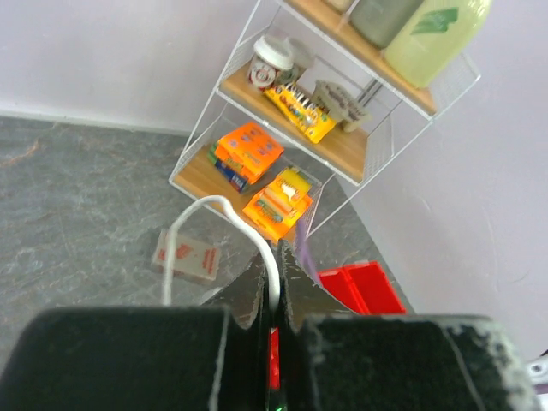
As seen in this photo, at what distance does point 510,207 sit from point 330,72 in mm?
494

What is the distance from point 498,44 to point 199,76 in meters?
0.66

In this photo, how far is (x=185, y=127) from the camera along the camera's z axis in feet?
2.65

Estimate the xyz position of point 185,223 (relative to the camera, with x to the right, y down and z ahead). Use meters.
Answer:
(-0.182, 0.034, 0.650)

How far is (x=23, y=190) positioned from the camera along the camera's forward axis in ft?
1.73

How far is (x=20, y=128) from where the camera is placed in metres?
0.59

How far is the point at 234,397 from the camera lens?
4.4cm

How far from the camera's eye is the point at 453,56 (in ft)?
1.54

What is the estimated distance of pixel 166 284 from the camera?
1.769 feet

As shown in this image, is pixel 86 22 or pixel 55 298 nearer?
pixel 55 298

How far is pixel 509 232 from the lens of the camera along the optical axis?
72.8cm

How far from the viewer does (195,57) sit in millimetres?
686

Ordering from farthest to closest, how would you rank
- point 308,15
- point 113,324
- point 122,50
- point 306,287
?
point 122,50 → point 308,15 → point 306,287 → point 113,324

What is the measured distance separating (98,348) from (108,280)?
0.55m

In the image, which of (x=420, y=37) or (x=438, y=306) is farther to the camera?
(x=438, y=306)

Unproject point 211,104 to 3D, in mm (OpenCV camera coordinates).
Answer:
(-160, -240, 794)

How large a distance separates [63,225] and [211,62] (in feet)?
1.41
